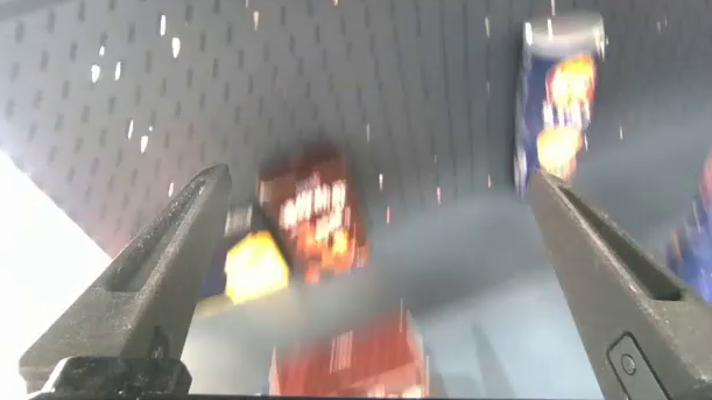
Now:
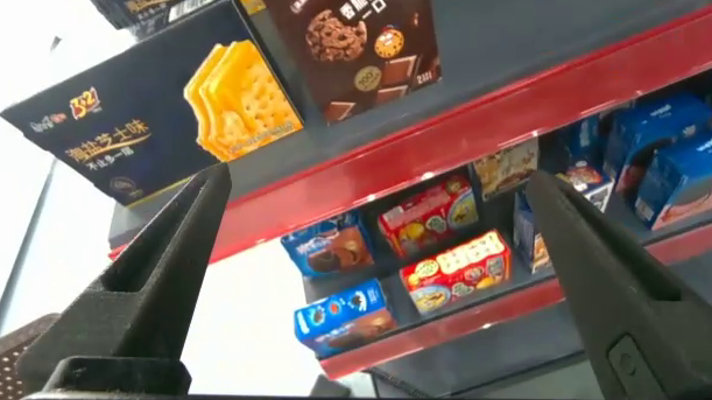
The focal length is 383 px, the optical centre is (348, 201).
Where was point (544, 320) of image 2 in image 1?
out of view
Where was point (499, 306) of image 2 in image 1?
out of view
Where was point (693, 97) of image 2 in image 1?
hidden
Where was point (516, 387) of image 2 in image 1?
out of view
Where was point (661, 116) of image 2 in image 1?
hidden
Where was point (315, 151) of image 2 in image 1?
out of view
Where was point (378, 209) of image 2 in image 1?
out of view
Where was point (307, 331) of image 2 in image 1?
out of view
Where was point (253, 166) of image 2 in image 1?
out of view
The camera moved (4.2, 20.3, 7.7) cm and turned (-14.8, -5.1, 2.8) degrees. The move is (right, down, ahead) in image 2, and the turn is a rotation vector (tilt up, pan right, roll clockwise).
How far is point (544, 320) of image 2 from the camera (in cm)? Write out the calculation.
Same point in image 1: out of view, so can't triangulate
Depth ≈ 86.4 cm
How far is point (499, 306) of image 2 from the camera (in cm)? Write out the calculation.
Same point in image 1: out of view, so can't triangulate
Depth ≈ 55.9 cm
